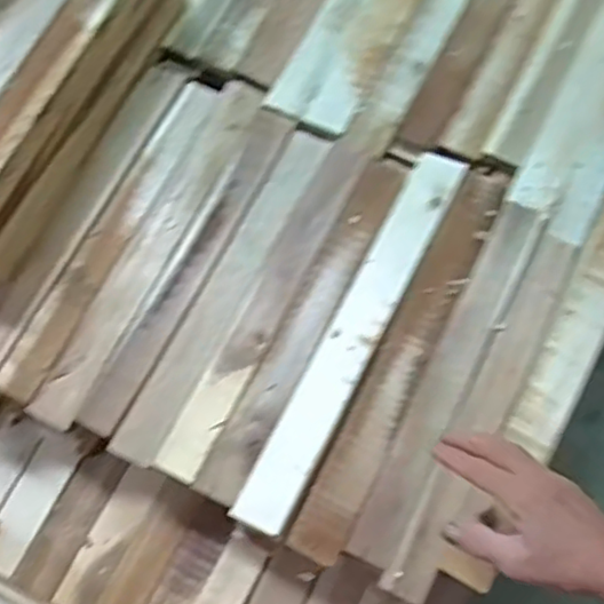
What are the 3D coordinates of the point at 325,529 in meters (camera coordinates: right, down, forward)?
(0.023, 0.221, 0.679)

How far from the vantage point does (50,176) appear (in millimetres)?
830

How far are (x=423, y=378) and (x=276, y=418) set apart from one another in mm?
157

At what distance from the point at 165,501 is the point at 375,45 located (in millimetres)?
591

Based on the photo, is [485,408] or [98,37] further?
[98,37]

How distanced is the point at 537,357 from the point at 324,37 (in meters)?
0.458

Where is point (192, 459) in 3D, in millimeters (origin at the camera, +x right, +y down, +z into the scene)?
(-110, 159, 713)

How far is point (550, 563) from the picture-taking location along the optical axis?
50.6 centimetres

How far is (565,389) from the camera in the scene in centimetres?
73.9

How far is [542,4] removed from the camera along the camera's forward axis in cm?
91.5

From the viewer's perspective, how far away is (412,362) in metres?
0.744

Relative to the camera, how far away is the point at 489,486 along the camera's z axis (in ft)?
1.788

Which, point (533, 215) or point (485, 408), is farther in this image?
point (533, 215)

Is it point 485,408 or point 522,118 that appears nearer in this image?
point 485,408

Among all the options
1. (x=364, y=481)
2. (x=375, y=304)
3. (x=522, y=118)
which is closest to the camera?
(x=364, y=481)

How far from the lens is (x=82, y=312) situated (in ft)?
2.572

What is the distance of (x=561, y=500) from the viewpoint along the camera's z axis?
523 mm

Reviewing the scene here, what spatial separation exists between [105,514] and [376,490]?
31.3 centimetres

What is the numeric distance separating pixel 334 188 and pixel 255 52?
0.210 metres

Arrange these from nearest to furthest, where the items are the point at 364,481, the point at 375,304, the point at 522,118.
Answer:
the point at 364,481 → the point at 375,304 → the point at 522,118

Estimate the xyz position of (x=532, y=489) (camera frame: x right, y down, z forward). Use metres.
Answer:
(0.175, 0.142, 0.531)

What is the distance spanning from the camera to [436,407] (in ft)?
2.375

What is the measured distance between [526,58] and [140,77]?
0.461 m
